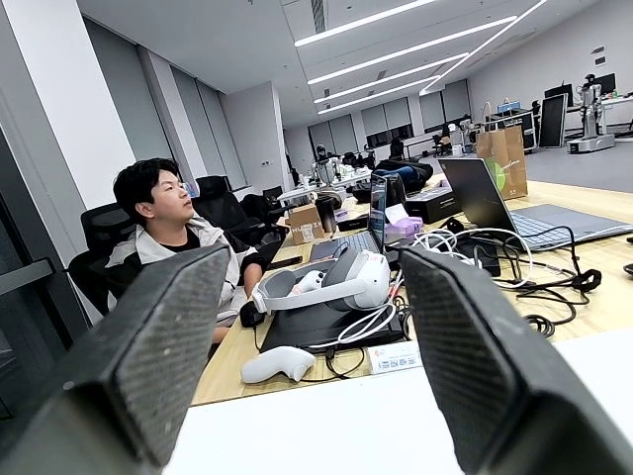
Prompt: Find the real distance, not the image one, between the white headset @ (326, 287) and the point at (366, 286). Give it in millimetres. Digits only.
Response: 75

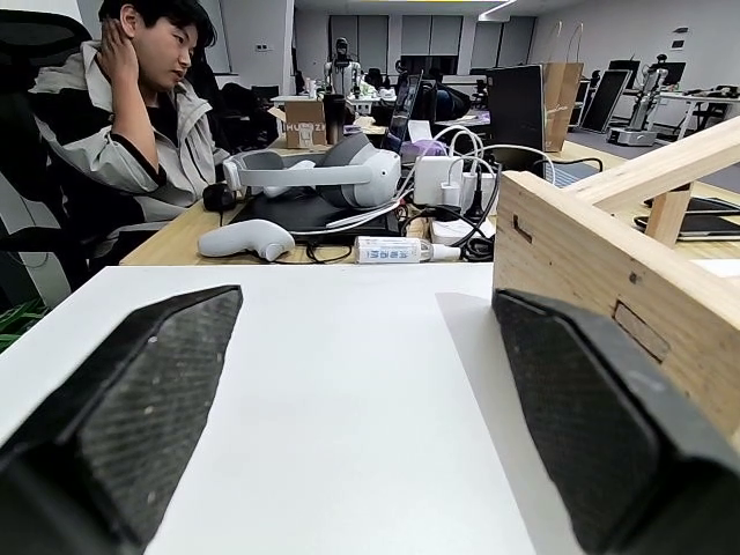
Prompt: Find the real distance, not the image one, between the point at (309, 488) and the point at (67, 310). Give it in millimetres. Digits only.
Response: 327

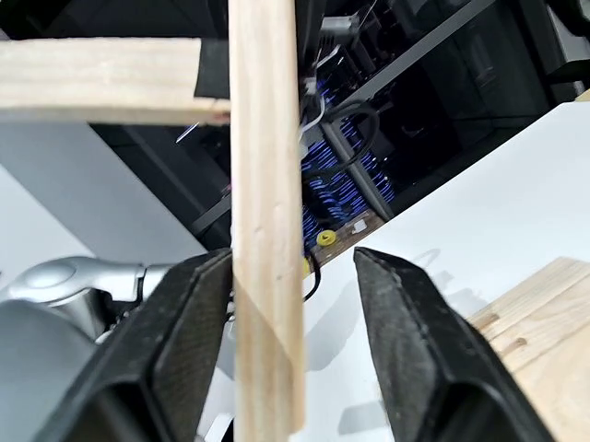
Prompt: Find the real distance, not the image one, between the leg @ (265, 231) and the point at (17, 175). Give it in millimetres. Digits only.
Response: 1171

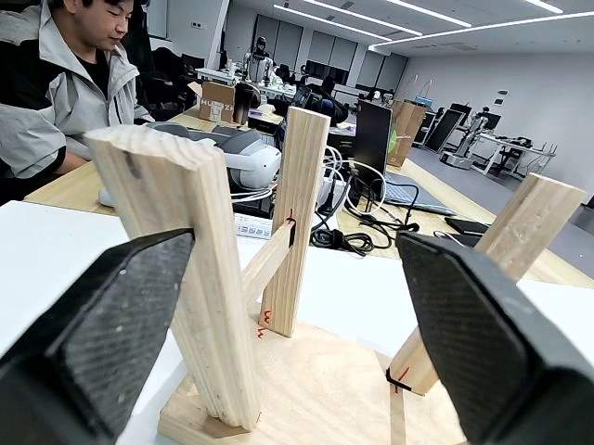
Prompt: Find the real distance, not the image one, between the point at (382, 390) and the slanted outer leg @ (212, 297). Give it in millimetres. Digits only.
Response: 217

